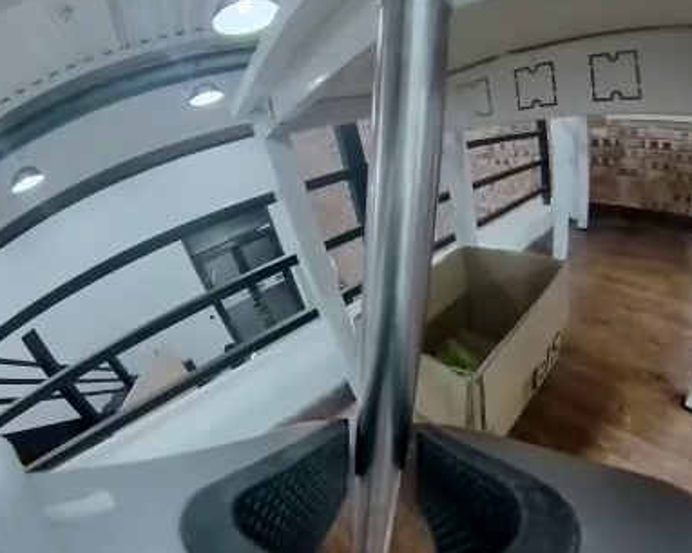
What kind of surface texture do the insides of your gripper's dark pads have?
A fine, bumpy grid texture

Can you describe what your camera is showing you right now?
I'm looking at an indoor space with a wooden floor, dark railings, brick walls and hanging ceiling lights. A shiny metal pole runs down the middle of my view, held between my dark gripper pads. Behind it are a white table-like frame and an open cardboard box with something green inside.

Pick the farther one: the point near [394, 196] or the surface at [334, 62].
the surface at [334, 62]

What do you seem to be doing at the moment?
Gripping a shiny metal pole

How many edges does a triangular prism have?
Nine

